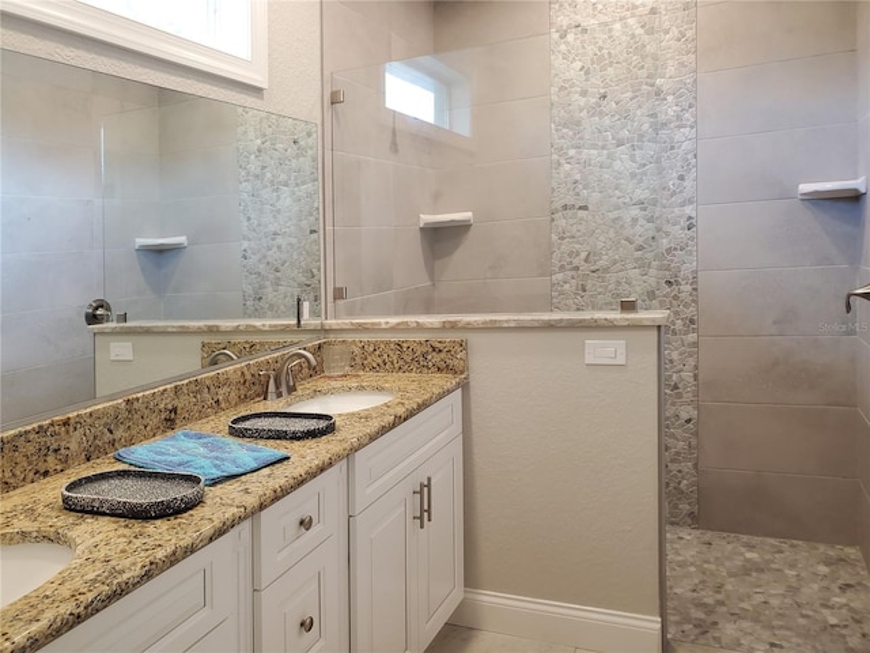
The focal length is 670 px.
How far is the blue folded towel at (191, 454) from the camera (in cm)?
142.2
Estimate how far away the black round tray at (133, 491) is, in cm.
118.6
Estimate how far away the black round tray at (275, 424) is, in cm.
170.3
